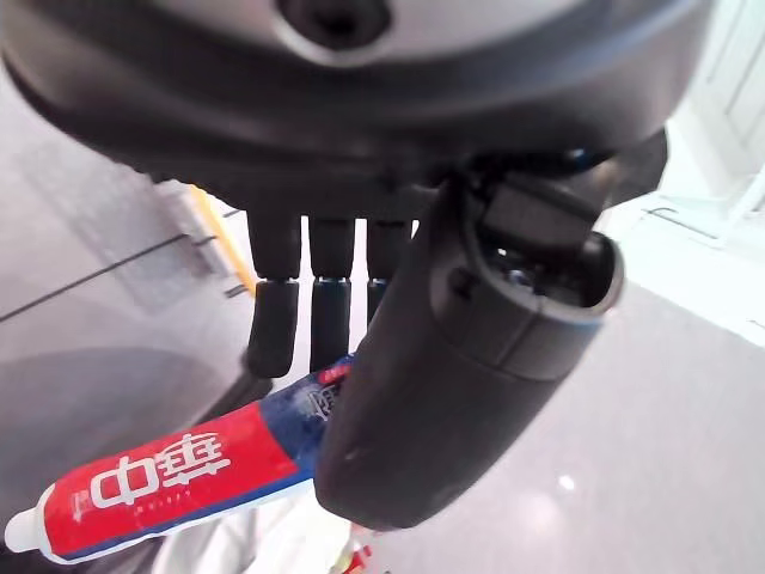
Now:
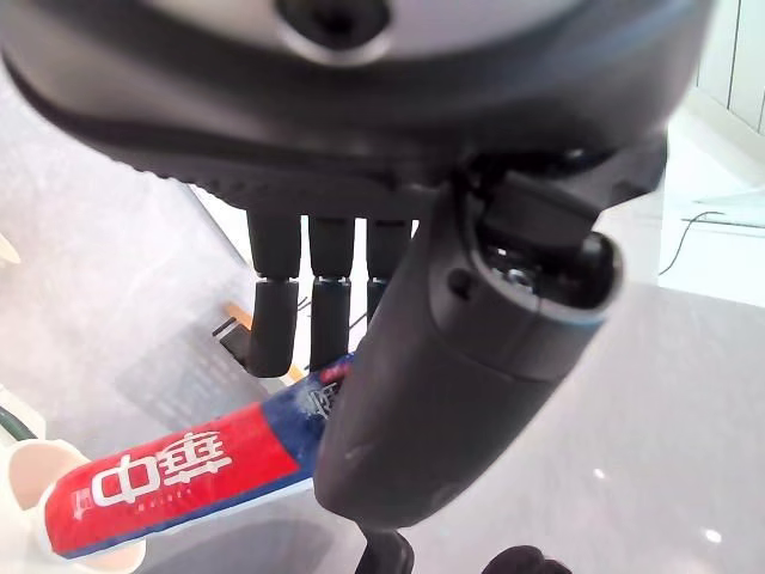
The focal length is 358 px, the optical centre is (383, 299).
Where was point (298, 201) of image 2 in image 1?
on the gripper
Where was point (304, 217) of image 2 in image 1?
on the gripper
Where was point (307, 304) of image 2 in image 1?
moved
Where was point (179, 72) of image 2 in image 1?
on the gripper
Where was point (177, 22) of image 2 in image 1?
on the gripper
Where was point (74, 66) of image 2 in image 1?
on the gripper
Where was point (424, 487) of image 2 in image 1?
on the gripper
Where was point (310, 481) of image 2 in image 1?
on the gripper
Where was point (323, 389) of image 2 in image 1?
on the gripper
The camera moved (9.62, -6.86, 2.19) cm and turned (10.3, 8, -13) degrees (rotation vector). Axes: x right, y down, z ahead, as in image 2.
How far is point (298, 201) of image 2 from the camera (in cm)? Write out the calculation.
In image 1: it moves with the camera, so can't triangulate
Estimated depth ≈ 5.8 cm
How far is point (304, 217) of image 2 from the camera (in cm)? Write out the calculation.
In image 1: it moves with the camera, so can't triangulate
Estimated depth ≈ 5.7 cm
